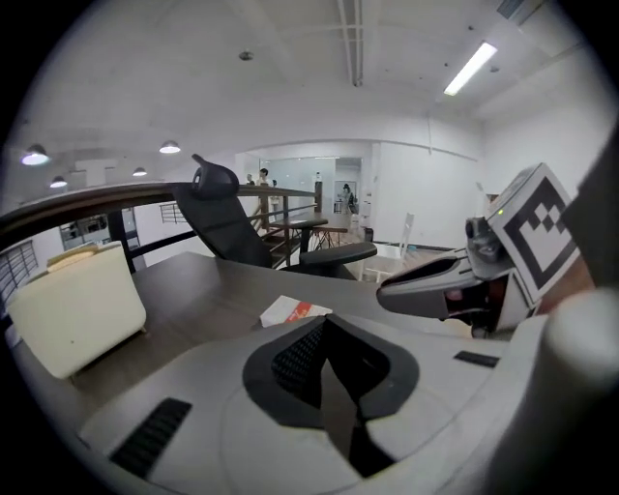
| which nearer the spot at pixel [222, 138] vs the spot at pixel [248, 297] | spot at pixel [248, 297] |
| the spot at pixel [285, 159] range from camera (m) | 4.1 |
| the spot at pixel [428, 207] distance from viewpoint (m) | 2.5 |
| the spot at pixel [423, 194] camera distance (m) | 2.5 |
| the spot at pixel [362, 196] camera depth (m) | 3.9 |
